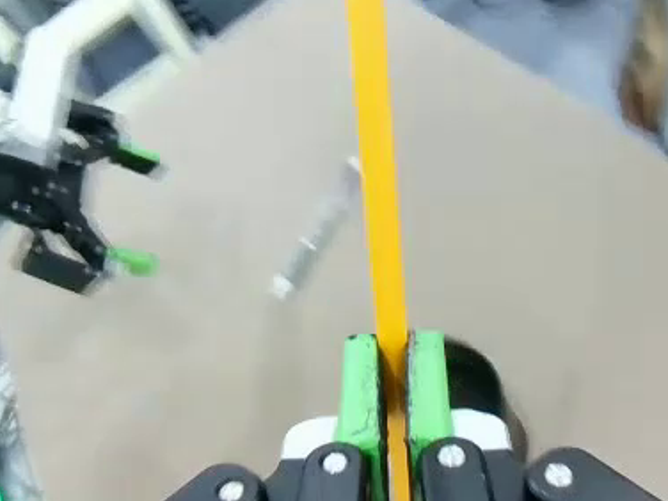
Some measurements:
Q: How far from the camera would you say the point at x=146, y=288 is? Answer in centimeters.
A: 59.5 cm or so.
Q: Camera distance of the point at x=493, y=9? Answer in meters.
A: That's 1.856 m.
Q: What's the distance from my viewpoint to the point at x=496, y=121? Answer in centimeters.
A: Roughly 53.7 cm from the viewpoint.
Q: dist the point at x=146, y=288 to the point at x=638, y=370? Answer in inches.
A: Close to 17.1 in.
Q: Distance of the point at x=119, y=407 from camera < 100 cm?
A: Yes
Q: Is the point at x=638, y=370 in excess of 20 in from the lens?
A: No
